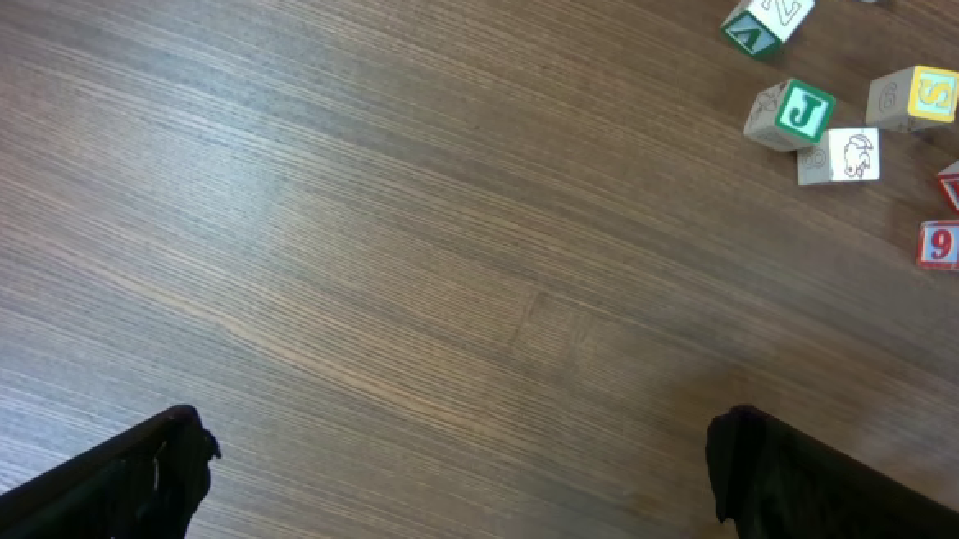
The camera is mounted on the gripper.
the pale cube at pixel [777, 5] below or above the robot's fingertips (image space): above
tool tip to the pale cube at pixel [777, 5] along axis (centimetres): 26.5
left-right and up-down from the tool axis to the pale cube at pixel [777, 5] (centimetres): right by 18.0, up by 6.3
